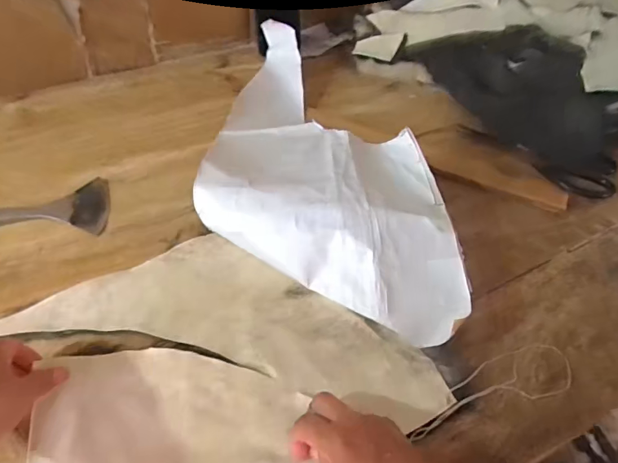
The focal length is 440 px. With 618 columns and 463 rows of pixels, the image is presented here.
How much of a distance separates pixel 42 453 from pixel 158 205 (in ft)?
0.935

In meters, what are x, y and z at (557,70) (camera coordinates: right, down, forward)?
(0.351, -0.227, 0.621)

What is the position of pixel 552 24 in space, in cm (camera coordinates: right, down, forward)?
(36.3, -30.9, 65.7)

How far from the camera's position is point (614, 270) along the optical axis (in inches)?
19.96

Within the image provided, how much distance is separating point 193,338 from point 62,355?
0.396 ft

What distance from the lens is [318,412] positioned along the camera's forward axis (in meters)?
0.365

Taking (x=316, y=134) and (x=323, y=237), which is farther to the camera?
(x=316, y=134)

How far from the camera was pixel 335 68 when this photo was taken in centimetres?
75.4

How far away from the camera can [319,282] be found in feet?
1.506

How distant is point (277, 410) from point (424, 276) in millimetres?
189

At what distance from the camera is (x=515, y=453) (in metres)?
0.381

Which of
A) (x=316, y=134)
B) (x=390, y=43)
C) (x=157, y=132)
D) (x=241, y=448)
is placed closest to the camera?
(x=241, y=448)

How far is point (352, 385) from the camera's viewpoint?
410 mm

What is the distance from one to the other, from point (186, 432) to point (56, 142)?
1.447 feet

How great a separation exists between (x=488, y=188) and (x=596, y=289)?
6.77 inches

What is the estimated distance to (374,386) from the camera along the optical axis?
41.2 cm

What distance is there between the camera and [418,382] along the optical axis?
413 millimetres

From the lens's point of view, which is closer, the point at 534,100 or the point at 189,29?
the point at 534,100

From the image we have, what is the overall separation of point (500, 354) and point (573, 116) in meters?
0.374

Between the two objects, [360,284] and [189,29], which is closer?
[360,284]

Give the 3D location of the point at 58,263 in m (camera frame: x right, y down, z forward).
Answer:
(-0.273, 0.035, 0.479)

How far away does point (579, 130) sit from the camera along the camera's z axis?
0.602 meters

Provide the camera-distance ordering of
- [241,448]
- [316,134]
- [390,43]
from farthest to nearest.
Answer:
[390,43] → [316,134] → [241,448]
